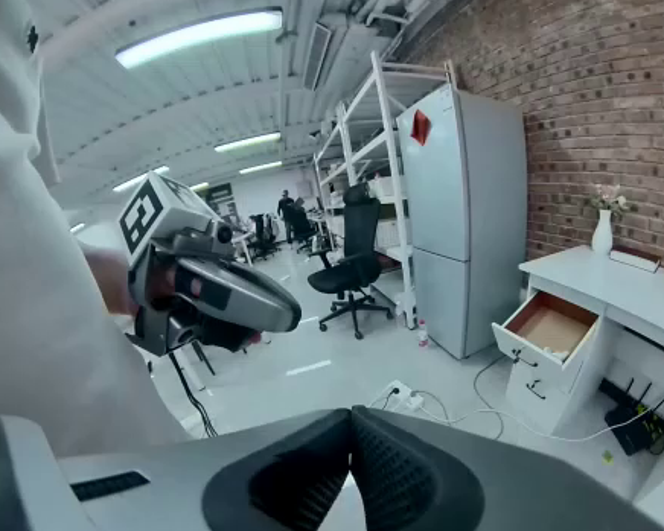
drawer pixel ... (552, 326)
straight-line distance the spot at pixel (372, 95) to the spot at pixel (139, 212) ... 2.20 meters.
